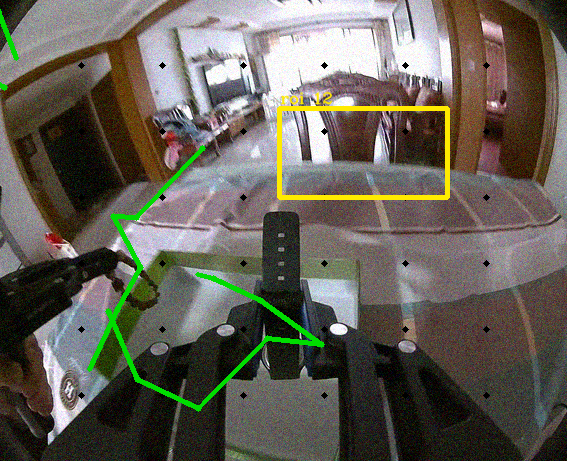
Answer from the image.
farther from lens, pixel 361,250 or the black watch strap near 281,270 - Pixel 361,250.
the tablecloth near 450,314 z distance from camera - 0.21 meters.
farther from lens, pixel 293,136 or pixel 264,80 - Pixel 264,80.
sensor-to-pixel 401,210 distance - 0.38 meters.
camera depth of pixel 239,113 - 3.84 meters.
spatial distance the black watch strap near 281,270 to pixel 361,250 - 0.24 meters.
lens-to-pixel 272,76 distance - 4.68 meters.
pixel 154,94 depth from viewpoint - 2.44 meters.
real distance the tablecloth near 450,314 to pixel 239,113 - 4.45 meters.
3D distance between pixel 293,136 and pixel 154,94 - 2.31 meters.
